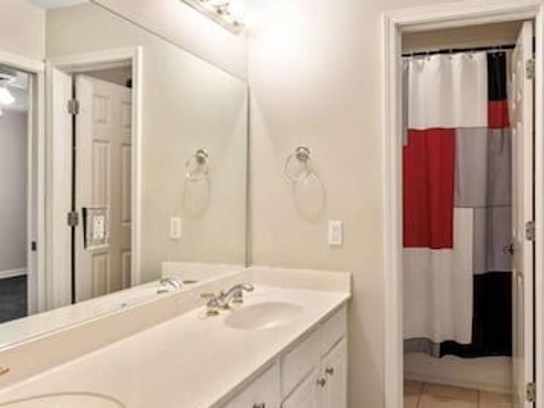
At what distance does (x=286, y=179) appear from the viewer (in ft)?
7.72

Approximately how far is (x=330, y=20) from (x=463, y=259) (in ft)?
5.38

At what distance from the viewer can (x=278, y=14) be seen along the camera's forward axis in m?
2.37

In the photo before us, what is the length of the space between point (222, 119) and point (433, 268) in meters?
1.62

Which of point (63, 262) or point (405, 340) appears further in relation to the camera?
point (405, 340)

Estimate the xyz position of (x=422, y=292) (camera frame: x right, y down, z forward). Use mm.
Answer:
(992, 578, 2863)

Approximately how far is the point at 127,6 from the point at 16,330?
1145mm

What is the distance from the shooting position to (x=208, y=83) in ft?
7.13

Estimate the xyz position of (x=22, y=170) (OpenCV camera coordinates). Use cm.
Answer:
(-70, -10, 136)

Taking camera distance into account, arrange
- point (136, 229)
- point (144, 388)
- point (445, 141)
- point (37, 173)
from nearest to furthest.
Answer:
point (144, 388), point (37, 173), point (136, 229), point (445, 141)

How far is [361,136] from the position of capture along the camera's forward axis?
2.18 meters

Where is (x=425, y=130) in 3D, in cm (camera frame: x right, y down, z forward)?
(99, -47, 279)

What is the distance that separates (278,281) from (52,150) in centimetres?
127

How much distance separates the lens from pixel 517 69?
7.10ft

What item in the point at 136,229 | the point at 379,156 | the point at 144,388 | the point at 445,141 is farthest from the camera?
the point at 445,141

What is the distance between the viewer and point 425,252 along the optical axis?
284 centimetres

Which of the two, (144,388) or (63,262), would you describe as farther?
(63,262)

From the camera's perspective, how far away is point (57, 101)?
1.46 metres

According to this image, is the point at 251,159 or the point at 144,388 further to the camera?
the point at 251,159

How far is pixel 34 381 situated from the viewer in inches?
49.9

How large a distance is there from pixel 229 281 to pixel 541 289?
1.41 m

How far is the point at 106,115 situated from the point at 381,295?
1.43m

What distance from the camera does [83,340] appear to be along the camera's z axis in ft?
4.73
